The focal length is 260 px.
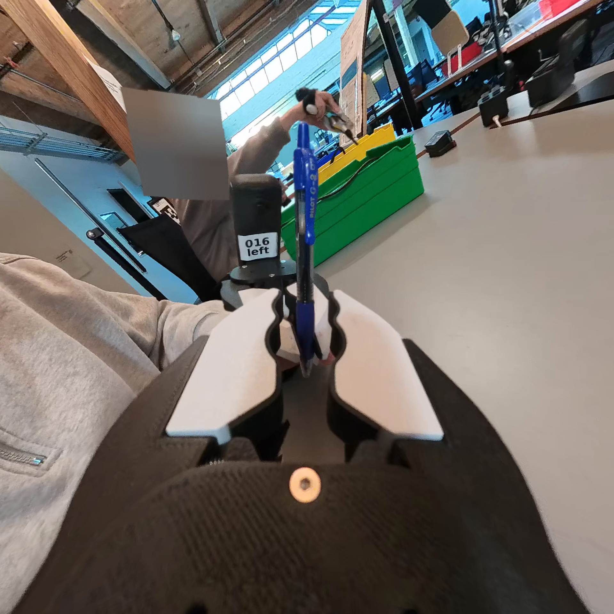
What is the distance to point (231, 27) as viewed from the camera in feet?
14.920

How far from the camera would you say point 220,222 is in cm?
104.2

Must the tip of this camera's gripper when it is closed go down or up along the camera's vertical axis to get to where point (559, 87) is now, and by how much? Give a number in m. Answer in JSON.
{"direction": "up", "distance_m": 0.395}

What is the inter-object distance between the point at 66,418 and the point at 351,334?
0.264m

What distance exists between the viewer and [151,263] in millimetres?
4283

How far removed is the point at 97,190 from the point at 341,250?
5.419 meters

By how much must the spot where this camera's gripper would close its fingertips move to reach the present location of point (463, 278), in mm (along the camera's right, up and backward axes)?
(158, 22, -115)

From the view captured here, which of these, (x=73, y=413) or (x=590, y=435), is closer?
(x=590, y=435)

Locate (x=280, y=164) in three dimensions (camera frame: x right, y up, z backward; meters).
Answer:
(-0.494, 2.709, -4.887)

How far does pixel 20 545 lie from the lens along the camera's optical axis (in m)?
0.155

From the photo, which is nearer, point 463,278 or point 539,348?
point 539,348

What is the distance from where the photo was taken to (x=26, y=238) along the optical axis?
3.195 m

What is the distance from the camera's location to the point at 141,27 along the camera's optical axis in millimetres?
3513

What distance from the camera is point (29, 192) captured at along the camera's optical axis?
9.998 feet

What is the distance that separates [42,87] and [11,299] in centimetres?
510.4

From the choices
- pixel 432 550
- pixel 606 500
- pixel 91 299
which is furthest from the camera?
pixel 91 299

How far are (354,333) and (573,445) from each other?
0.432ft

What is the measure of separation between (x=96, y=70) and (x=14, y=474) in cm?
207.2

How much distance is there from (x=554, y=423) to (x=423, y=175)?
0.584 m

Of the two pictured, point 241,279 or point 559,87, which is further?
point 559,87

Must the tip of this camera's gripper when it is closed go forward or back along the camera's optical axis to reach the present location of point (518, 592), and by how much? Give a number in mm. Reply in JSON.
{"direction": "back", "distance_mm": 107}

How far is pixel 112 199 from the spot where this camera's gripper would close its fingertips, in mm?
5784

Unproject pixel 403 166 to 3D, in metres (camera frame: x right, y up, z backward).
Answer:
(0.171, 0.250, -0.459)

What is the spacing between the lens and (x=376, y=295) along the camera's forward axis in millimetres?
324

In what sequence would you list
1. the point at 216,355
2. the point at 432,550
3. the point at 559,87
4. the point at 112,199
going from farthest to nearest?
the point at 112,199 > the point at 559,87 > the point at 216,355 > the point at 432,550

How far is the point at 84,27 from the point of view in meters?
2.982

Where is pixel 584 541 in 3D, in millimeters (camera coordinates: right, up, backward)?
(113, -96, -105)
